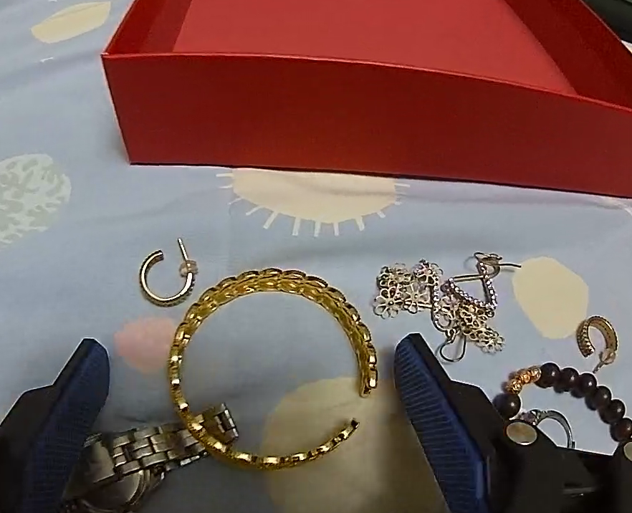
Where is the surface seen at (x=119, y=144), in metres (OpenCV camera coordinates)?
(-0.078, -0.045, 0.162)

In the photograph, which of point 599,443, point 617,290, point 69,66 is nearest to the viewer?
point 599,443

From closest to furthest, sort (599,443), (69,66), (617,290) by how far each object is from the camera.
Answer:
1. (599,443)
2. (617,290)
3. (69,66)

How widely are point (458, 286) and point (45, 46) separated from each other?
24.4cm

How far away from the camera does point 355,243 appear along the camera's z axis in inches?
5.82

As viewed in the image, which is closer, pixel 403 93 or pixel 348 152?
pixel 403 93

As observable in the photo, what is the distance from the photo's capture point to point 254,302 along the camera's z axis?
0.435 feet

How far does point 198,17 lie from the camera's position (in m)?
0.219

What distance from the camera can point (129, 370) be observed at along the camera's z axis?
0.379 feet

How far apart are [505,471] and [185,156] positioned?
140 millimetres

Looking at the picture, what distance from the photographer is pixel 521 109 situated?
0.449 feet

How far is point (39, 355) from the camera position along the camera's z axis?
0.113 metres

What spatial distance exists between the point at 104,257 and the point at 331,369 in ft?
0.265

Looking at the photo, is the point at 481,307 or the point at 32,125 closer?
the point at 481,307

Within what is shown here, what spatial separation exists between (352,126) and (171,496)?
125mm

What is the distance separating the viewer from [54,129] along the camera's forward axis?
0.537 ft

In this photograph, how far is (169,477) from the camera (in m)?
0.101

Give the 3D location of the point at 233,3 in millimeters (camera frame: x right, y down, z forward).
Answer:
(-46, -152, 233)

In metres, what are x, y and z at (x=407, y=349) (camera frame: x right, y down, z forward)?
(0.024, 0.024, 0.113)

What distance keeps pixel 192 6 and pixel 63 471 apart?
0.247 metres

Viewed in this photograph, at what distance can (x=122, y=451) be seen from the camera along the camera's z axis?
0.101 metres

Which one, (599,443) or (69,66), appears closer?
(599,443)

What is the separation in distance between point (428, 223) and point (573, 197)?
79mm
